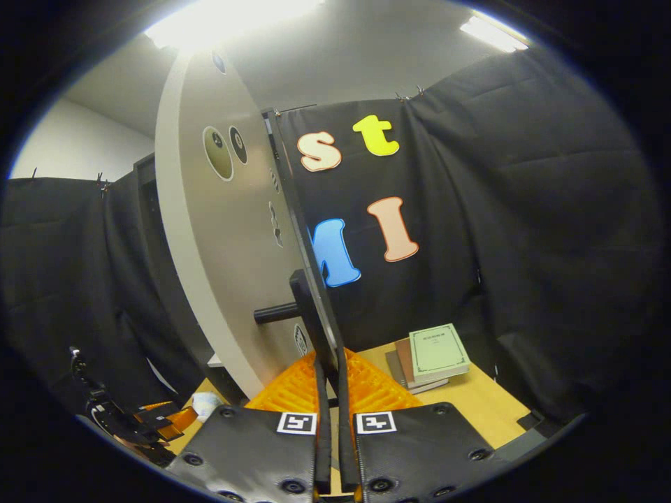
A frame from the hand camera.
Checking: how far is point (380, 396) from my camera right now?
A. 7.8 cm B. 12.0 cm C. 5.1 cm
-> A. 7.8 cm
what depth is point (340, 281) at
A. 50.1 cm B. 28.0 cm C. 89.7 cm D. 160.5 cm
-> C. 89.7 cm
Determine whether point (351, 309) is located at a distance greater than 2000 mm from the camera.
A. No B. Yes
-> A. No
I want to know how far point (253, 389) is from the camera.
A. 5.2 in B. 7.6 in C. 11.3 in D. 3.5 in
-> D. 3.5 in
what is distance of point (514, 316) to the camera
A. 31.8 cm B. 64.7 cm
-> B. 64.7 cm
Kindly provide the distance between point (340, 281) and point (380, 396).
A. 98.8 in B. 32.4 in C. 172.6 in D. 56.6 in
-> B. 32.4 in
